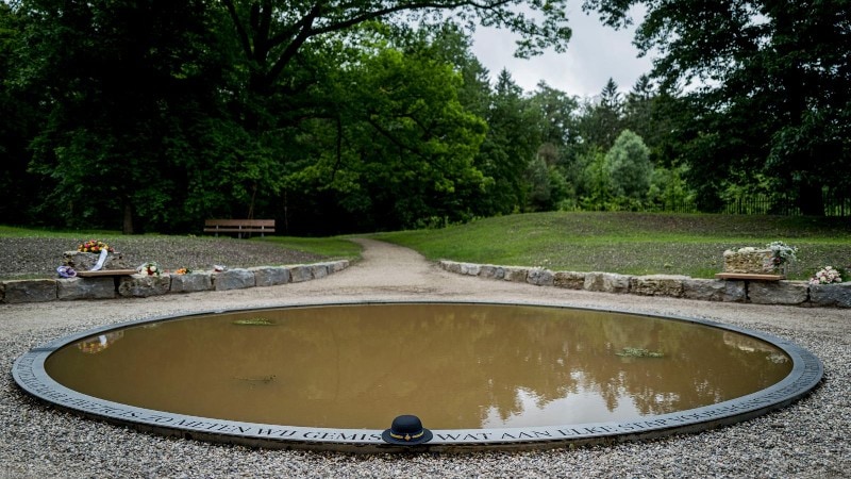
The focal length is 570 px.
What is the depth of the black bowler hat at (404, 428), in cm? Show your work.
Endpoints: (381, 434), (432, 434)
Physical span: about 27.1 cm
Span in pixels = 432 - 381 = 51 px
Distance = focal length * physical span / span in pixels = 570 * 27.1 / 51 = 302.9 cm
